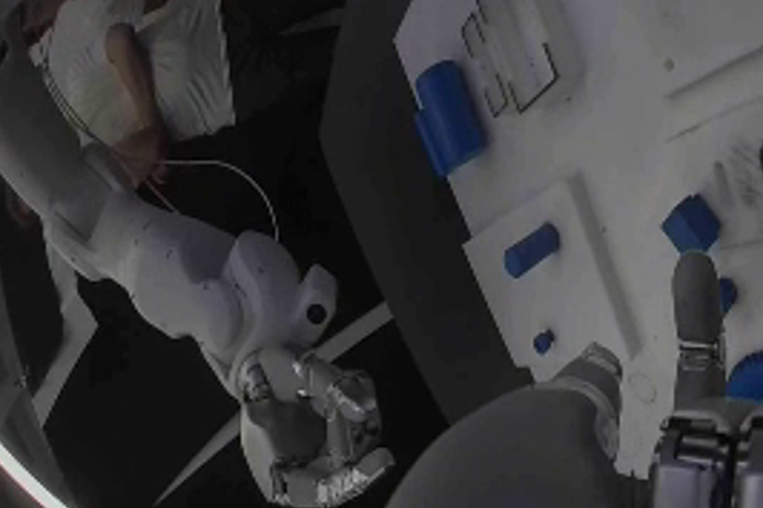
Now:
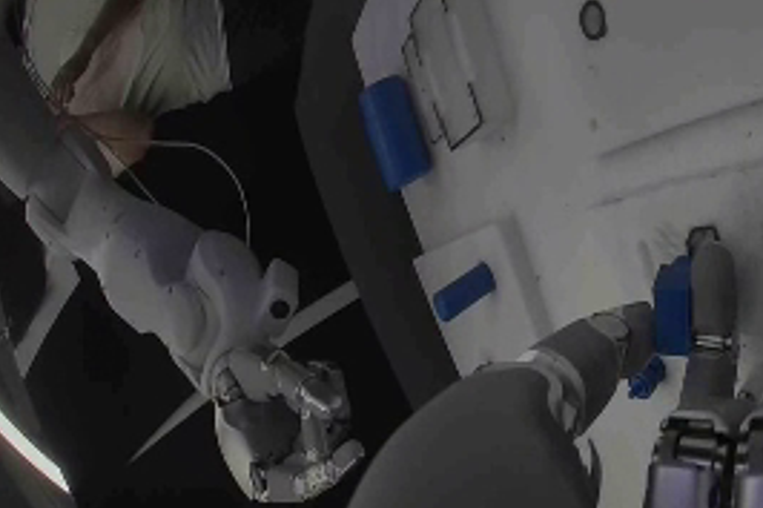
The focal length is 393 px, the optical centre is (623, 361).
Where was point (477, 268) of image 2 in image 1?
[541, 228]
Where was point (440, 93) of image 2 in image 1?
[504, 64]
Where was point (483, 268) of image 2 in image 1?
[548, 227]
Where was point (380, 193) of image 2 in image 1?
[426, 185]
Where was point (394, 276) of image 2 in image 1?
[434, 276]
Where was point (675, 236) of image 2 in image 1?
[749, 151]
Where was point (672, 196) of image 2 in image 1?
[746, 115]
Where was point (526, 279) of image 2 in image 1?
[592, 231]
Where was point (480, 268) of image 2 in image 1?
[545, 228]
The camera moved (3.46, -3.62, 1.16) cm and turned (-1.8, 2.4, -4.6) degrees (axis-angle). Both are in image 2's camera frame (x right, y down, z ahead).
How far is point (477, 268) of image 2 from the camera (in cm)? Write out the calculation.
Same point in image 1: (541, 228)
Lens distortion: too large to triangulate
Estimated depth ≈ 22.9 cm
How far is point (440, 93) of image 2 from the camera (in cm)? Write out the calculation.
Same point in image 1: (504, 64)
Lens distortion: too large to triangulate
Estimated depth ≈ 17.8 cm
